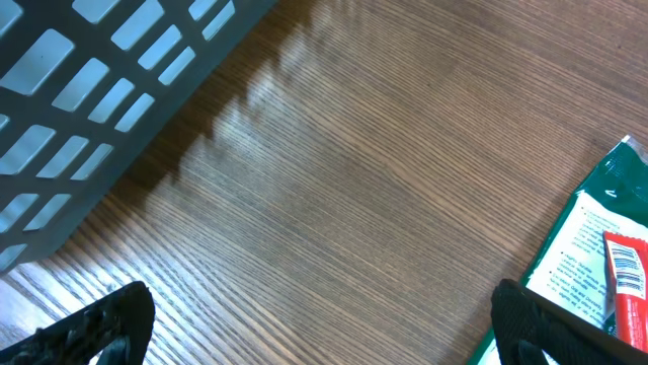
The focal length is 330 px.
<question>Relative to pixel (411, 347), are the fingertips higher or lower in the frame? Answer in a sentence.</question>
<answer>The fingertips are higher in the frame.</answer>
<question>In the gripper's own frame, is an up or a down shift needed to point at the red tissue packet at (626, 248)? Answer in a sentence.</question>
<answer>Move down.</answer>
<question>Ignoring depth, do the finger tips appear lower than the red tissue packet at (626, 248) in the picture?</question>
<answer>Yes.</answer>
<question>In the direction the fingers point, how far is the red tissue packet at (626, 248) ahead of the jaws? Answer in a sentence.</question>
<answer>That'd be 3.6 in.</answer>
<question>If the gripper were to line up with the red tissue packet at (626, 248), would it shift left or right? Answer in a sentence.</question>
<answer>I'm going with right.</answer>
